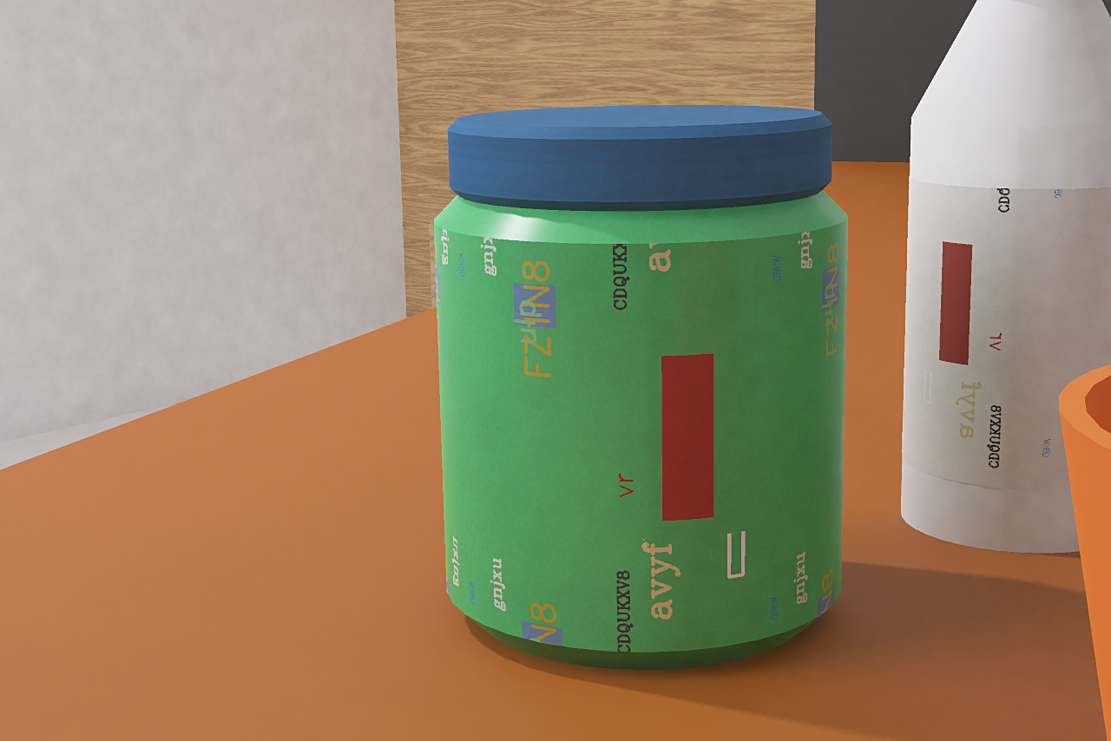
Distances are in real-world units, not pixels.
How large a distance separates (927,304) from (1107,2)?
3.219 feet

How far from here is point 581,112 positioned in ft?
1.099

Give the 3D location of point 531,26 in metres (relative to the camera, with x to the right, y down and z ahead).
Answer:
(-0.060, -0.867, 4.113)

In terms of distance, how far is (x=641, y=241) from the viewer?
287mm

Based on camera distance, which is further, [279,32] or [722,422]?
[279,32]

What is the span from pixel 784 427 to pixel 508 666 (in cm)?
7.0

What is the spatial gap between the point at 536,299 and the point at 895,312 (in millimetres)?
405

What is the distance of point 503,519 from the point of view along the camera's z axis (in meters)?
0.308

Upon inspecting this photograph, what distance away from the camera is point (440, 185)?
174.22 inches

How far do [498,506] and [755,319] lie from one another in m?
0.060

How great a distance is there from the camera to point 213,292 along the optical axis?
4091 mm

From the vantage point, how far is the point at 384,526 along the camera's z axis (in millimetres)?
401

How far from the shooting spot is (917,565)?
36.5cm

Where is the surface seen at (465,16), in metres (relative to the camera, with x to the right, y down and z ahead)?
(-0.234, -0.924, 4.257)

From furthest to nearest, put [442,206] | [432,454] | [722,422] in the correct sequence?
[442,206]
[432,454]
[722,422]

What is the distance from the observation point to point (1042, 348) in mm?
362

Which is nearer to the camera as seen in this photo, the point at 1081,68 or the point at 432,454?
the point at 1081,68

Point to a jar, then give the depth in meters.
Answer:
(642,380), 0.292 meters
